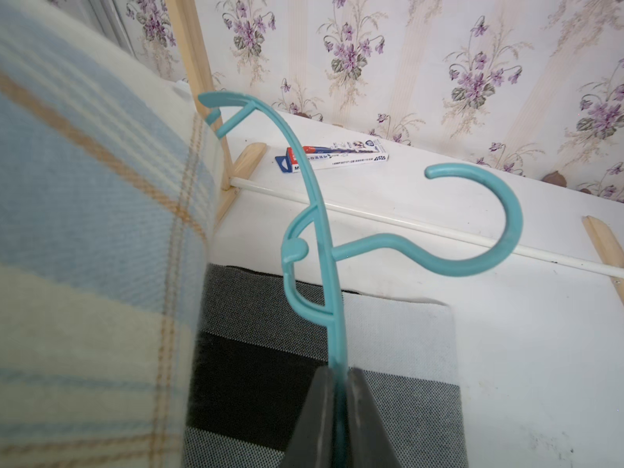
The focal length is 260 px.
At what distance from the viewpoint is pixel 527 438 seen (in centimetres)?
23.3

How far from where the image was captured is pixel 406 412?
237 millimetres

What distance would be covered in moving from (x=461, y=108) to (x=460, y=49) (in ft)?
0.303

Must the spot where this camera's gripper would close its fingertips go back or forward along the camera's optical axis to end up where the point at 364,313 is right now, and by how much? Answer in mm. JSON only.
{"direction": "forward", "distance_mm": 198}

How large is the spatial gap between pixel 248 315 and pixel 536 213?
47.8 cm

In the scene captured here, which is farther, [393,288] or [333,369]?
[393,288]

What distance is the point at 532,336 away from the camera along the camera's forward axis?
0.953 feet

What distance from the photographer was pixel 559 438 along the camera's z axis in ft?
0.765

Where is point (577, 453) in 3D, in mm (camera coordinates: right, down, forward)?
(251, 194, 227)

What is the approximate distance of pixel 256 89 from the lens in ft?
1.966

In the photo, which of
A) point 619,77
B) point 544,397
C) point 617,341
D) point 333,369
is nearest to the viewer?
point 333,369

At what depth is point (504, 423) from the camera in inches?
9.48

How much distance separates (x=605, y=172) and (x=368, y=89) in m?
0.471

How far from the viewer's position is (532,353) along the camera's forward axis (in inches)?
11.00

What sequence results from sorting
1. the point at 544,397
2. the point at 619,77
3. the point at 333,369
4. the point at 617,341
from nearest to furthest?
the point at 333,369 → the point at 544,397 → the point at 617,341 → the point at 619,77

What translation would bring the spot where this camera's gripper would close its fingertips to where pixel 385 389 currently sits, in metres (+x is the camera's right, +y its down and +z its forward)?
(0.063, 0.090, 0.153)

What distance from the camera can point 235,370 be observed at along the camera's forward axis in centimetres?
26.1

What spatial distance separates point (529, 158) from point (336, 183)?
39.2 cm

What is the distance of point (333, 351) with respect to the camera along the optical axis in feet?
0.306

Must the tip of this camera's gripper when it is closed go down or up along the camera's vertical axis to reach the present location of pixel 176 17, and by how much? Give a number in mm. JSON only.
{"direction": "up", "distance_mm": 239}

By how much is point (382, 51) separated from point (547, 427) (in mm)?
543

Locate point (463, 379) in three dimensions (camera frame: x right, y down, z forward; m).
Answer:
(0.161, 0.143, 0.264)

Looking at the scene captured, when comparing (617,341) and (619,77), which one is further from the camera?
(619,77)

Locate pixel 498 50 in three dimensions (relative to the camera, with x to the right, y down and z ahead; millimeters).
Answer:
(304, -278, 398)

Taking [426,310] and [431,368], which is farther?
[426,310]

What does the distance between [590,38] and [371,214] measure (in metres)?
0.402

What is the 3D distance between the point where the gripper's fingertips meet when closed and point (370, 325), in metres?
0.203
